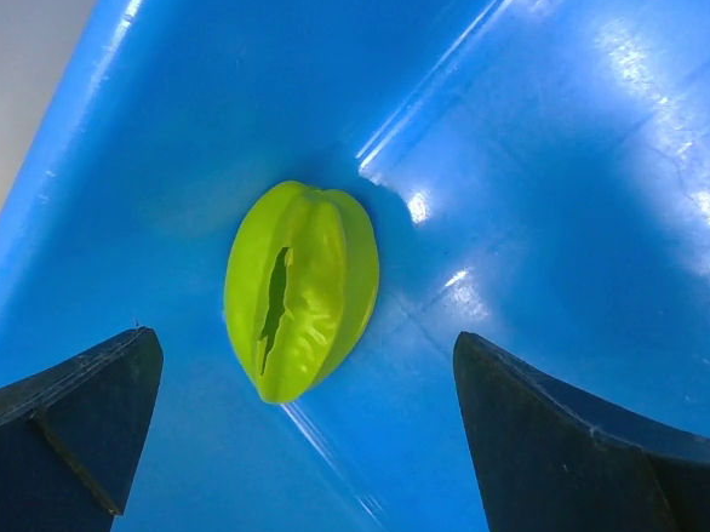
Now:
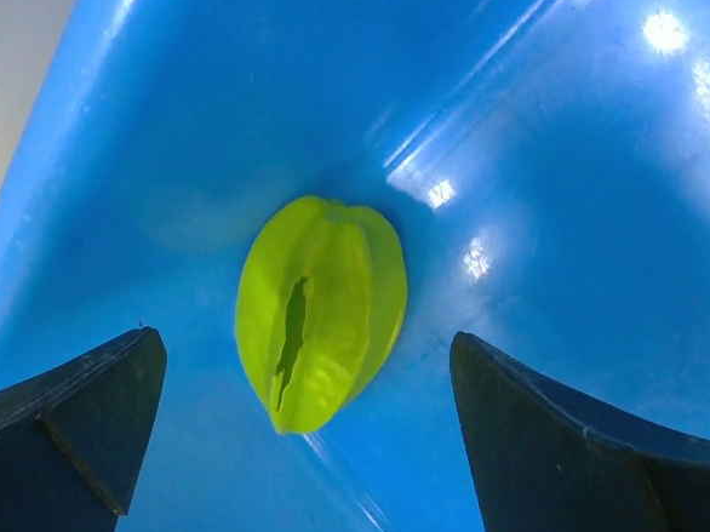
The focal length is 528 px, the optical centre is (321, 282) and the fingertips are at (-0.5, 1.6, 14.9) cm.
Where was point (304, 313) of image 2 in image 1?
[285, 281]
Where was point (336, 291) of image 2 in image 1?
[314, 263]
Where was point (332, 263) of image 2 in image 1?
[310, 237]
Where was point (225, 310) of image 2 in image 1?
[215, 294]
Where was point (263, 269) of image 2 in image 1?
[249, 246]
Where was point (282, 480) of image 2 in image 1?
[270, 457]
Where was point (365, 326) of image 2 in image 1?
[339, 296]
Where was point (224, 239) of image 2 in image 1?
[214, 222]
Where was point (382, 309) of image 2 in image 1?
[356, 283]
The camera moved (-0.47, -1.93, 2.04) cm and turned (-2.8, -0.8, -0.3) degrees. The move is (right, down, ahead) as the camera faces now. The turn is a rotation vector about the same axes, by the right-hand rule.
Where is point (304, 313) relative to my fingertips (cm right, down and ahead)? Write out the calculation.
In image 1: (285, 281)
Lens distortion: small
With the camera's turn undone = (285, 281) rotated by (2.8, 0.8, 0.3) degrees = (292, 255)
Parallax in y = 255 - 313 = -58 px
Pixels from centre = 255 - 282 = -27 px
Depth = (focal length * move down - pixels from centre * move ahead) / parallax = (528 * (-1.93) - (-27) * 2.04) / (-58) = (-1019.04 - (-55.08)) / (-58) = -963.96 / (-58) = 16.6 cm
Right of the camera = (x - centre x) * depth / focal length = (304 - 321) * 16.6 / 528 = -0.5 cm
Down from the camera = (y - centre y) * depth / focal length = (313 - 282) * 16.6 / 528 = 1.0 cm
From the fingertips = (right, down, depth) - fingertips = (-0.5, 1.0, 16.6) - (-0.5, 1.6, 14.9) = (0.0, -0.6, 1.7) cm
Between the fingers? no
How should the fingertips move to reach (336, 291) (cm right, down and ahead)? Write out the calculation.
In image 1: (314, 263)
Lens distortion: small
With the camera's turn undone = (314, 263) rotated by (2.8, 0.8, 0.3) degrees = (322, 237)
Parallax in y = 237 - 291 = -54 px
Pixels from centre = 237 - 282 = -45 px
Depth = (focal length * move down - pixels from centre * move ahead) / parallax = (528 * (-1.93) - (-45) * 2.04) / (-54) = (-1019.04 - (-91.8)) / (-54) = -927.24 / (-54) = 17.2 cm
Right of the camera = (x - centre x) * depth / focal length = (336 - 321) * 17.2 / 528 = 0.5 cm
Down from the camera = (y - centre y) * depth / focal length = (291 - 282) * 17.2 / 528 = 0.3 cm
From the fingertips = (right, down, depth) - fingertips = (0.5, 0.3, 17.2) - (-0.5, 1.6, 14.9) = (1.0, -1.3, 2.3) cm
Between the fingers? no
